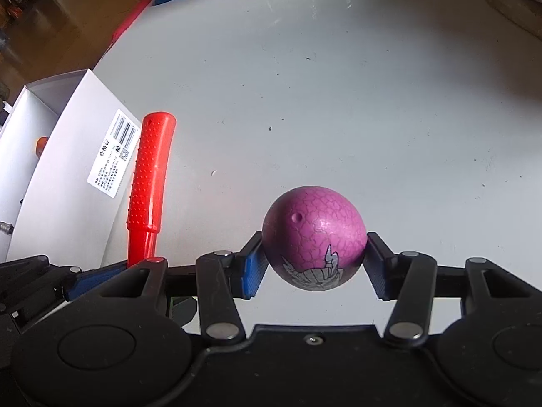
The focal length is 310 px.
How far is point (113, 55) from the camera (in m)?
0.45
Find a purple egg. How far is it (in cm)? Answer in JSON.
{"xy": [313, 237], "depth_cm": 10.4}
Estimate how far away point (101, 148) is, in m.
0.26
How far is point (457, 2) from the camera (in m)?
0.34
